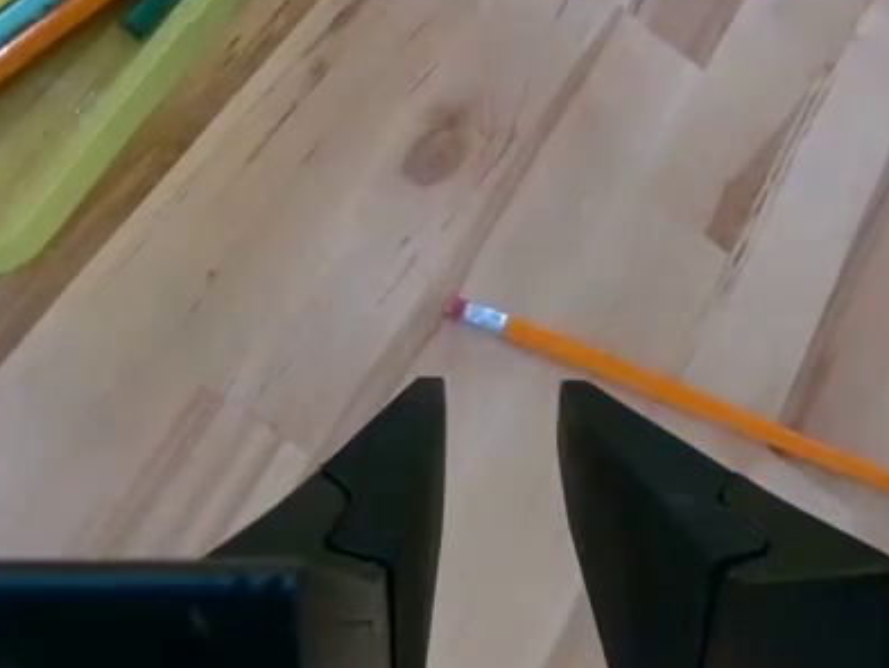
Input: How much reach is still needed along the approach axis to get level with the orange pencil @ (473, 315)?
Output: 12.8 cm
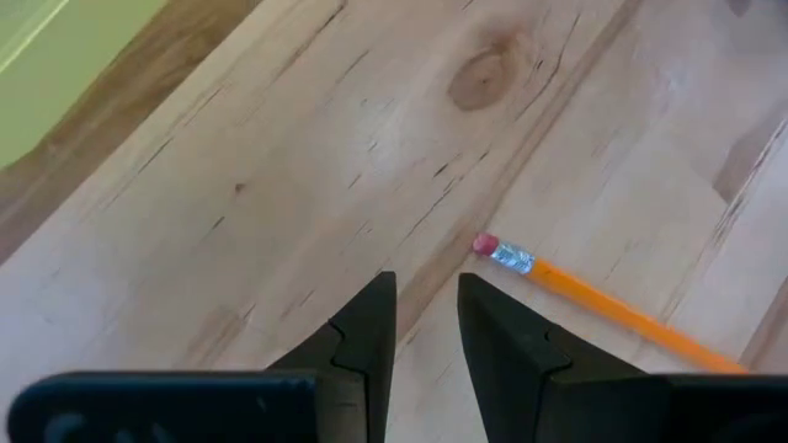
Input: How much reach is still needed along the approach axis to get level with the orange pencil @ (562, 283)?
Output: 2.7 cm
